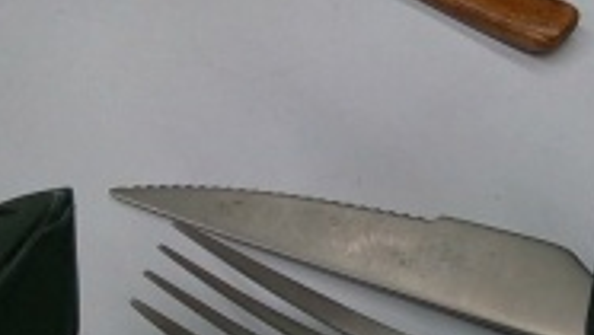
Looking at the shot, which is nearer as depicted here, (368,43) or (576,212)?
(576,212)

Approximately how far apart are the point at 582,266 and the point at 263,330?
62 mm

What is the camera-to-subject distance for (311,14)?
0.18 m

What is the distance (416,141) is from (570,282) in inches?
1.72

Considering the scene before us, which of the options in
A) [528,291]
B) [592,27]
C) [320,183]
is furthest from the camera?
[592,27]

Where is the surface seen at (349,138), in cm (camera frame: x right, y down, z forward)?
(1.2, -0.6, 15.8)

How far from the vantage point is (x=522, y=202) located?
0.473 ft

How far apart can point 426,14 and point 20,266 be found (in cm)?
13.4

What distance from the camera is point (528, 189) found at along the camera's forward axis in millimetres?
146

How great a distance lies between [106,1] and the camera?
0.20m

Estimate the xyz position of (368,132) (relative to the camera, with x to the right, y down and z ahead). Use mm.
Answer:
(16, -8, 159)

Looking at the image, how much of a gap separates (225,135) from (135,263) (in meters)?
0.04

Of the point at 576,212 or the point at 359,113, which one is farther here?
the point at 359,113

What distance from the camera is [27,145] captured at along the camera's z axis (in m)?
0.17

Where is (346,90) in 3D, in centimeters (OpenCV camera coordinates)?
(1.2, -1.8, 16.7)

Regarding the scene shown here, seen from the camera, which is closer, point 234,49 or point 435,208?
point 435,208

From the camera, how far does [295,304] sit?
0.441 feet

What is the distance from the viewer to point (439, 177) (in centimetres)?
15.0

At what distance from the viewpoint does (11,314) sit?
0.228 ft

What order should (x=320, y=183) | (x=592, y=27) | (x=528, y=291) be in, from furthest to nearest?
1. (x=592, y=27)
2. (x=320, y=183)
3. (x=528, y=291)

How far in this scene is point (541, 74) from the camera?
164 millimetres

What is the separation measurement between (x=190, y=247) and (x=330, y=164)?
3.6cm

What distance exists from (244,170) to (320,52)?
0.130 feet
